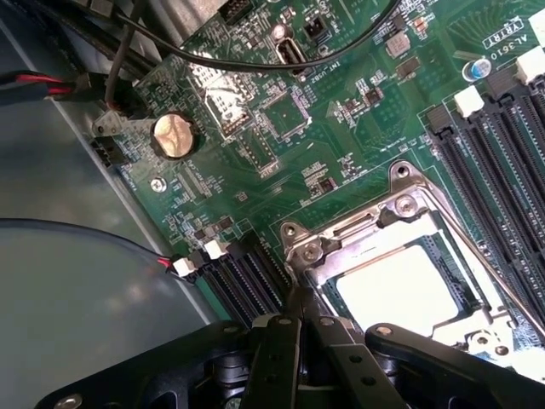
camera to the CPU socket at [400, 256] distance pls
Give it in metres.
0.143 metres.
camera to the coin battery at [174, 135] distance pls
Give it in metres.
0.155 metres.
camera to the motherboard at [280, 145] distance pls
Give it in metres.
0.150 metres.
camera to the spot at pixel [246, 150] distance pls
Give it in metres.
0.155 metres.
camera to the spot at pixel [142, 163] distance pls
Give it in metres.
0.170 metres.
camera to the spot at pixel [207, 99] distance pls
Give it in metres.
0.152 metres.
